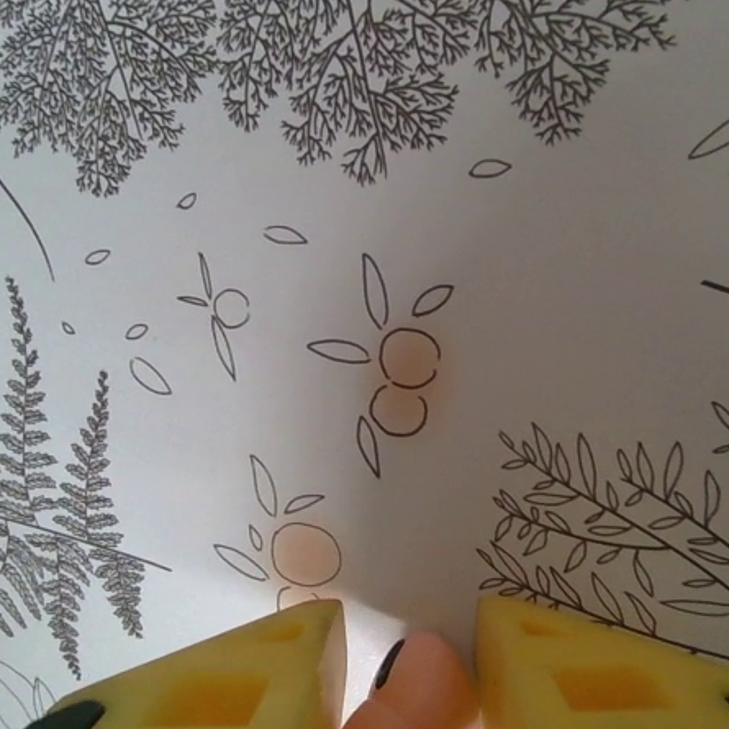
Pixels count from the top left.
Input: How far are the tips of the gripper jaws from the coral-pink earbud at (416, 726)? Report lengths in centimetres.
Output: 1.3 centimetres
